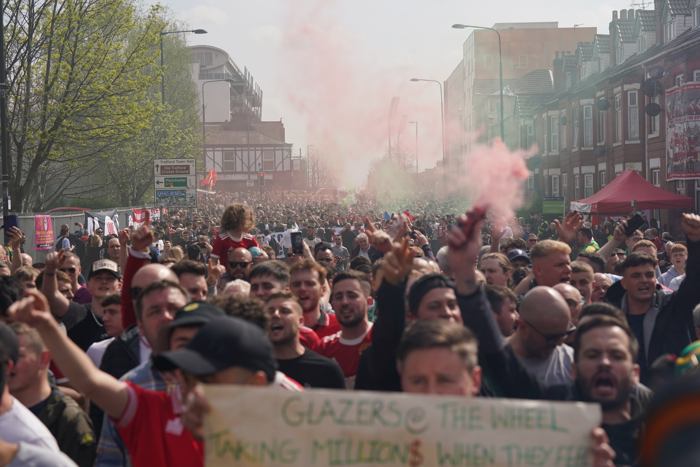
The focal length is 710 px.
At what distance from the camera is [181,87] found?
147 feet

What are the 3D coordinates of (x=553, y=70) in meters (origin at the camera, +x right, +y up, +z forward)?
(13.17, 10.58, 46.19)

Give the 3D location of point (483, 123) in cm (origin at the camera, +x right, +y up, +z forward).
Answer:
(938, 771, 5009)

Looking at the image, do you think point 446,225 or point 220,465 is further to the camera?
point 446,225

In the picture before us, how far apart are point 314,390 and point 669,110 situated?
76.9 feet

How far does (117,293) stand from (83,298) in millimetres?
2057

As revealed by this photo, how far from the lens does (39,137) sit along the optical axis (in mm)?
21422

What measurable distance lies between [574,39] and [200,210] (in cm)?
4502

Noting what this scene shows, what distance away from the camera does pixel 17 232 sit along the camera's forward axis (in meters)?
8.38

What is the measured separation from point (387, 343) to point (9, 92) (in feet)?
67.9

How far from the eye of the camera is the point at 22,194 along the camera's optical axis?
22.1 m

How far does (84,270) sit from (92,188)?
2482 cm

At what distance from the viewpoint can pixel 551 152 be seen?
134 ft

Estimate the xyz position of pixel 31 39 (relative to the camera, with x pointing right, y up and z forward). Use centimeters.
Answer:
(-923, 562, 2061)

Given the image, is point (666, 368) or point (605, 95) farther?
point (605, 95)

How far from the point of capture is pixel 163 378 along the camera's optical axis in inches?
138

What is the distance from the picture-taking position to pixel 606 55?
3606 centimetres

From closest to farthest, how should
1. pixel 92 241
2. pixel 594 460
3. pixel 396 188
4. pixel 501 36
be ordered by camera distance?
pixel 594 460 → pixel 92 241 → pixel 396 188 → pixel 501 36

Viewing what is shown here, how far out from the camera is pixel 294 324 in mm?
4398

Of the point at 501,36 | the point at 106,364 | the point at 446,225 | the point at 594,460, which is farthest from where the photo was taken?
the point at 501,36

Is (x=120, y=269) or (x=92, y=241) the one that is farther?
(x=92, y=241)

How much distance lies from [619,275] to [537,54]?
217 ft

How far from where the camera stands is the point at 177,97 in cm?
4462
